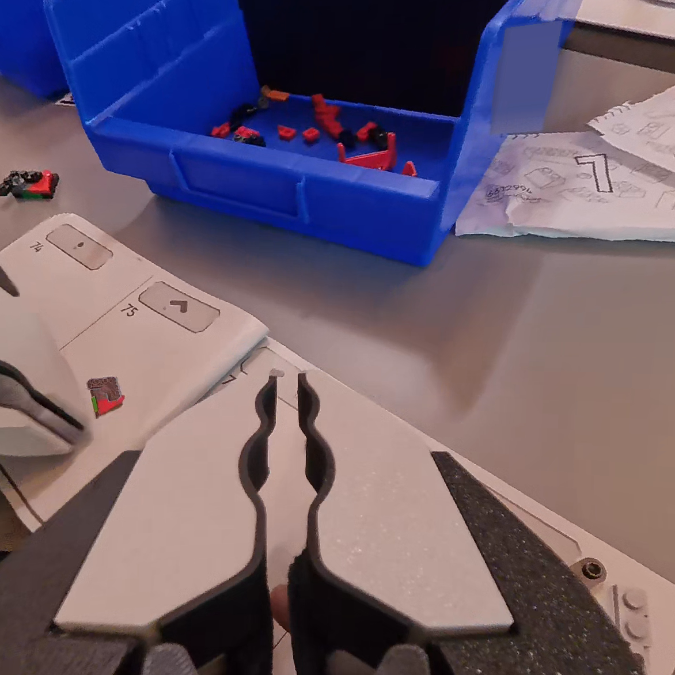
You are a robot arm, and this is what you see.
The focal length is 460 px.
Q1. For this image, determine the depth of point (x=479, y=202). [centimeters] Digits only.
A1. 27.2

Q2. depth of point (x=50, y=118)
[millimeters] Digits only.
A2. 392

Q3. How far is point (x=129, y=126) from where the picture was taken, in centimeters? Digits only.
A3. 25.6

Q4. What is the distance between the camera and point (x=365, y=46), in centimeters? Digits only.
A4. 32.0

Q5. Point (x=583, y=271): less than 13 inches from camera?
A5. yes

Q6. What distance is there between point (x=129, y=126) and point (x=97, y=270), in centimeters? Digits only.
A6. 7.7

